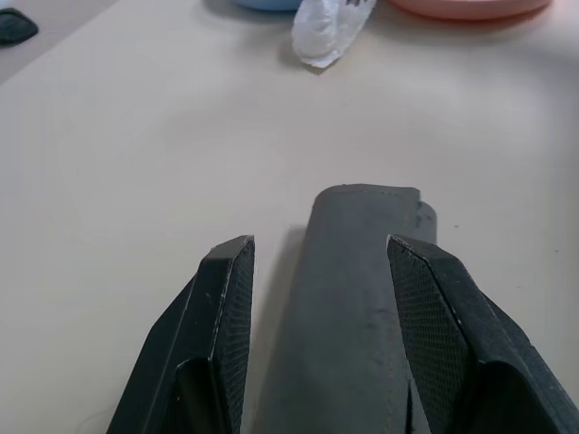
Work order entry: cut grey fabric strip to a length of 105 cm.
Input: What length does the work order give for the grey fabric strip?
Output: The work order gives a length of 105 cm.
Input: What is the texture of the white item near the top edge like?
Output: Crinkled, like thin plastic
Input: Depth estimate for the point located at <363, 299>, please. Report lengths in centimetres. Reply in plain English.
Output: I'd estimate 14.4 cm.
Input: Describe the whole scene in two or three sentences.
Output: A dark grey, flat-looking object with rounded corners lies on a pale surface between two black gripper fingers. Along the top edge, parts of a blue item, a crinkled white item and a pinkish-red item are visible. A small dark object sits in the top left corner.
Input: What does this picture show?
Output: It shows a gripper's two black fingers on either side of a dark grey object on a pale surface, with a few other items at the top edge.
